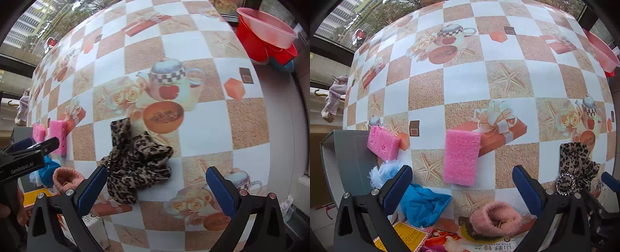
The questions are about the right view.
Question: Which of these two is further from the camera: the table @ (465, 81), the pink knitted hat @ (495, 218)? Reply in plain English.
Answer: It's the table.

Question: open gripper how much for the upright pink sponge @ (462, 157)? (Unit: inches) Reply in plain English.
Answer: Approximately 1.6 in.

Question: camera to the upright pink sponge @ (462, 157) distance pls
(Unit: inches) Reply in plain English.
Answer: Around 5.6 in.

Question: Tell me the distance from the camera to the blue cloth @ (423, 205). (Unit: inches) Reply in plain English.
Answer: About 5.2 in from the camera.

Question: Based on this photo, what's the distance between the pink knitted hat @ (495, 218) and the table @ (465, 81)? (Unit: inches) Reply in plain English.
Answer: The distance is about 7.7 in.

